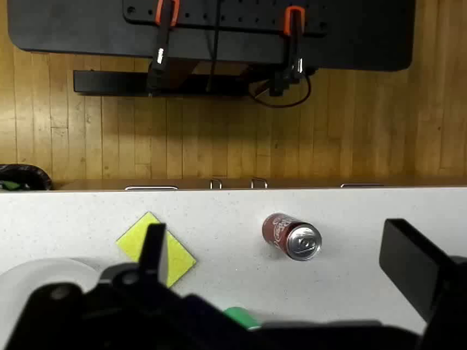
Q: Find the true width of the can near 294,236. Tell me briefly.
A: Roughly 5.4 cm.
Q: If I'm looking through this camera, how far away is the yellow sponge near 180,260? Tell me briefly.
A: Close to 63.4 cm.
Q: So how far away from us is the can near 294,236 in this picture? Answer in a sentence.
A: The camera is 56.2 cm from the can near 294,236.
